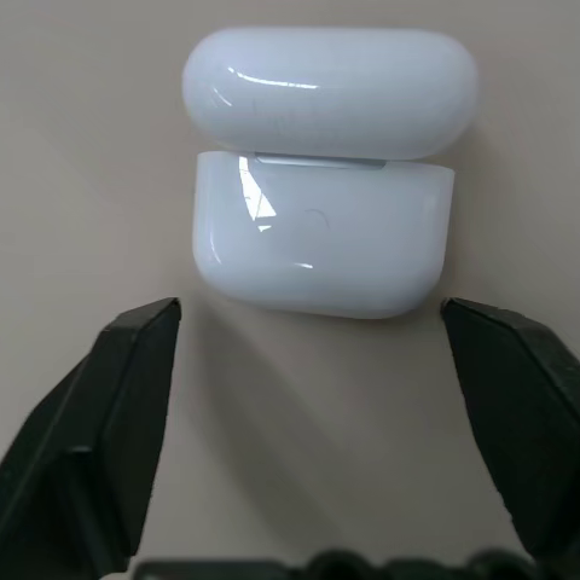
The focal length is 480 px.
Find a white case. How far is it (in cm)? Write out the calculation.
Pixel: (320, 231)
Edge pixels: (326, 314), (331, 30)
Size in the image = sqrt((331 - 326)**2 + (314 - 30)**2) = 284 px
Real size ~ 4.9 cm
Depth = focal length * real size / size in the image = 480 * 4.9 / 284 = 8.3 cm
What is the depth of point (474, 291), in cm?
10.0
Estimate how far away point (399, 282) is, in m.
0.084
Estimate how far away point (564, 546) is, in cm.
6.6
